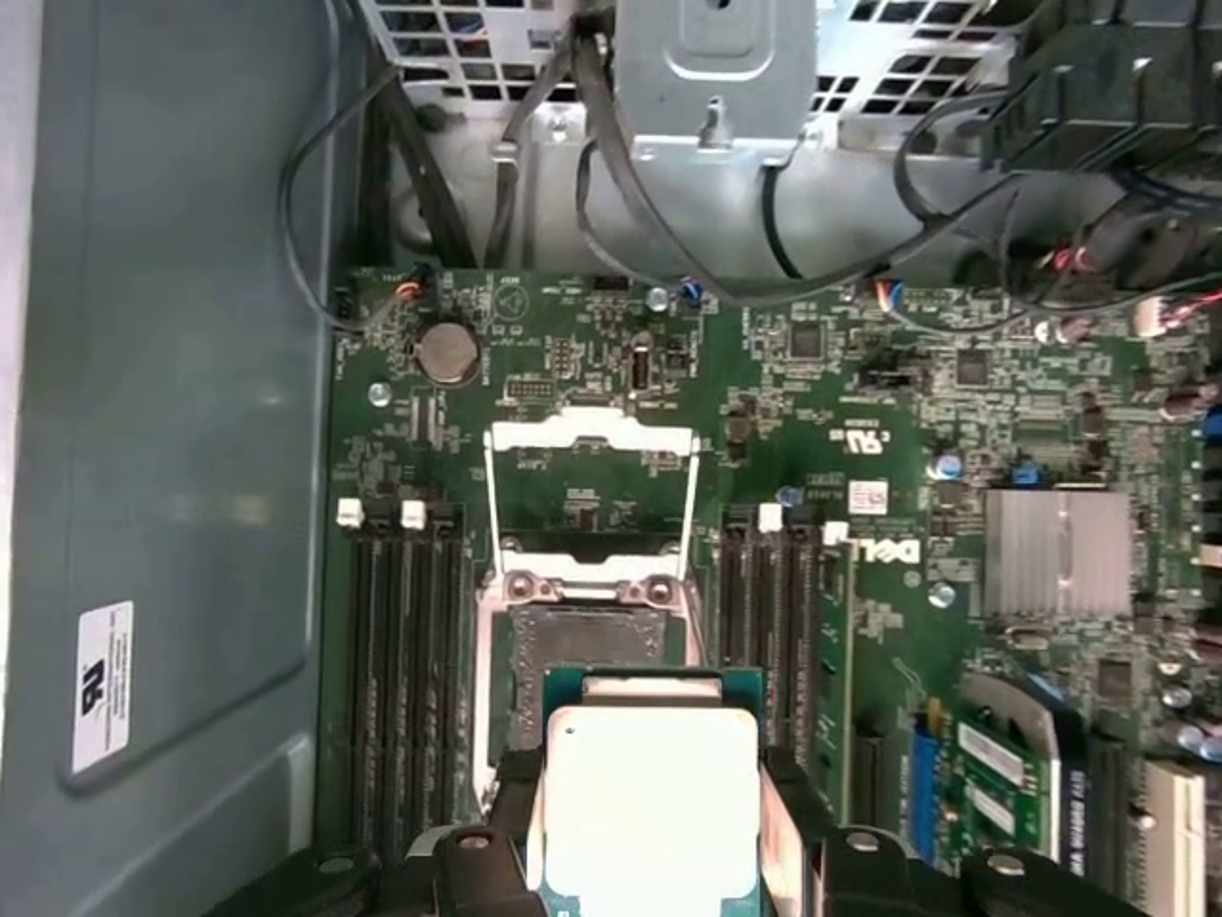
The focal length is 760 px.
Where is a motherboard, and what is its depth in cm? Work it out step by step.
Pixel: (936, 530)
Edge pixels: (325, 553), (1201, 615)
Size in the image = √((1201 - 325)² + (615 - 553)²) = 878 px
Physical size ≈ 30.2 cm
Depth = focal length × physical size / size in the image = 760 × 30.2 / 878 = 26.1 cm
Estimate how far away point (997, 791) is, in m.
0.207
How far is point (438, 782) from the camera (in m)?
0.254
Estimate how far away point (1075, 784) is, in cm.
18.8
